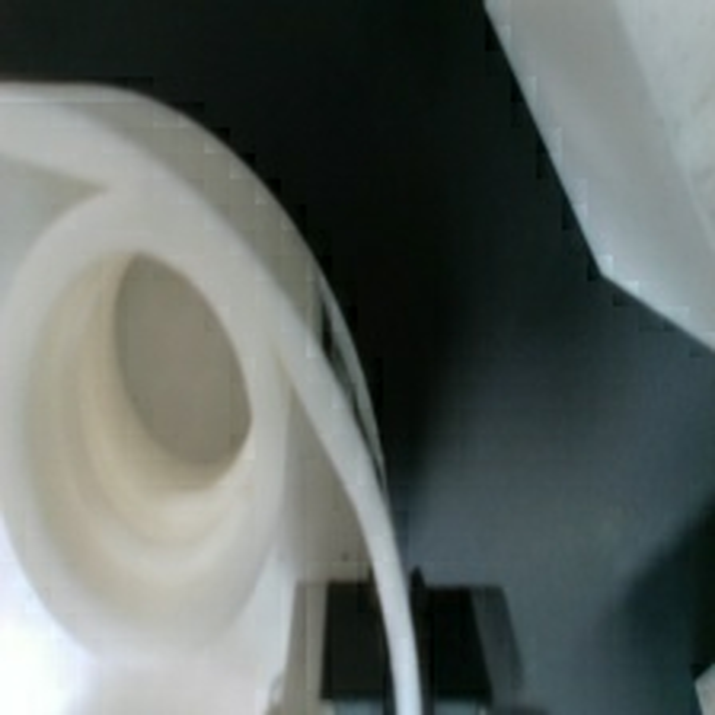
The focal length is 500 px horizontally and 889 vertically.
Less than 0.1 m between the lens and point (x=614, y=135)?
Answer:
Yes
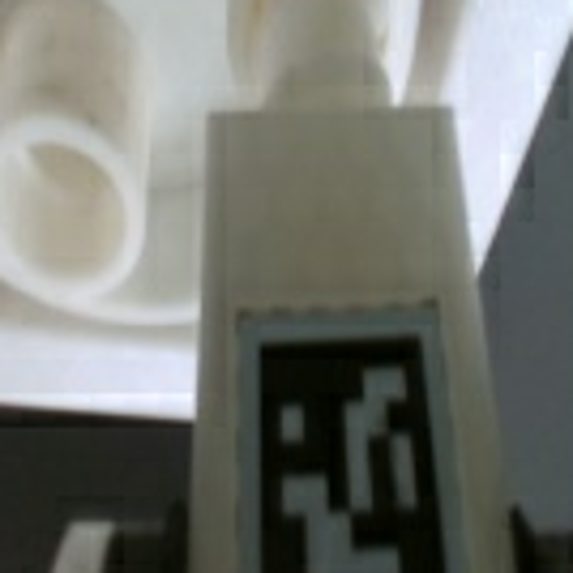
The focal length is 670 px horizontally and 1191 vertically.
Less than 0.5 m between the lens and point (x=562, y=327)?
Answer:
Yes
